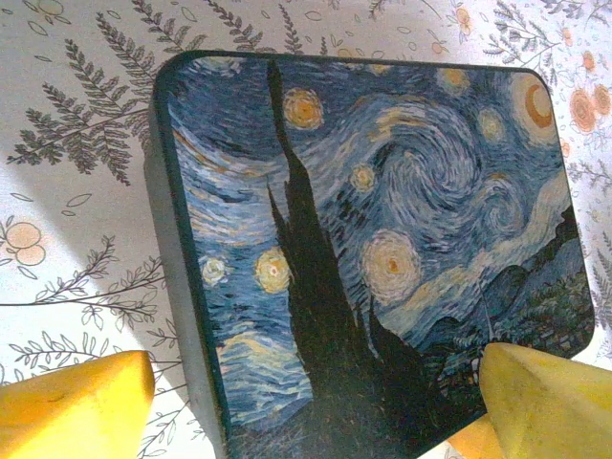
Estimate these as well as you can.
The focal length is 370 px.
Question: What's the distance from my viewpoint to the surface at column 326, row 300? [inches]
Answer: ~4.1 inches

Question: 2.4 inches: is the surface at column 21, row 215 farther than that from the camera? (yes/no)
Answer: yes

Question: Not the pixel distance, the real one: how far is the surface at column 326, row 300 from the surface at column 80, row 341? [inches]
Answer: ~4.0 inches

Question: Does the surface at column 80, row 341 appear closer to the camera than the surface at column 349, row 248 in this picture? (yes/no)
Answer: no

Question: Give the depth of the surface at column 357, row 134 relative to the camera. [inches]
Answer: ~4.6 inches

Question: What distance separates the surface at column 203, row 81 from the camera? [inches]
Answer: ~3.7 inches

